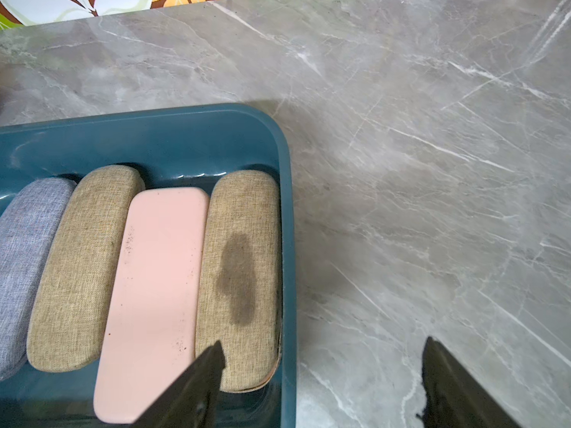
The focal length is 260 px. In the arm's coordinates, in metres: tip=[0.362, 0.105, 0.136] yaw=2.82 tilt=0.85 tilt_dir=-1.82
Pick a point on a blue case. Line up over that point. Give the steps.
Blue case: at (184, 146)
Going straight down, the gripper lands at: (330, 340)
Gap right in the picture: about -0.129 m
Gap up in the picture: about 0.150 m
Picture right, in the arm's axes = (cos(yaw), sin(yaw)) = (cos(2.82), sin(2.82)) = (-0.949, 0.316)
Picture up, in the arm's axes = (-sin(yaw), cos(yaw)) = (-0.316, -0.949)
Move = gap right * picture right + gap up * picture up = -0.129 * (-0.949, 0.316) + 0.150 * (-0.316, -0.949) = (0.075, -0.183) m
Target = tip + move = (0.362, 0.105) + (0.075, -0.183) = (0.437, -0.078) m
Distance to move = sqrt(0.075^2 + (-0.183)^2) = 0.198 m
Lined up to begin with (within 0.02 m)? 0.198 >= 0.02, so no
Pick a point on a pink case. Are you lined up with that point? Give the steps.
Pink case: at (148, 352)
Going straight down, the gripper lands at: (330, 340)
Gap right in the picture: about -0.132 m
Gap up in the picture: about -0.006 m
Picture right, in the arm's axes = (cos(yaw), sin(yaw)) = (cos(2.82), sin(2.82)) = (-0.949, 0.316)
Picture up, in the arm's axes = (-sin(yaw), cos(yaw)) = (-0.316, -0.949)
Move = gap right * picture right + gap up * picture up = -0.132 * (-0.949, 0.316) + (-0.006) * (-0.316, -0.949) = (0.127, -0.036) m
Target = tip + move = (0.362, 0.105) + (0.127, -0.036) = (0.489, 0.069) m
Distance to move = sqrt(0.127^2 + (-0.036)^2) = 0.132 m
Lined up (within 0.02 m)? 0.132 >= 0.02, so no
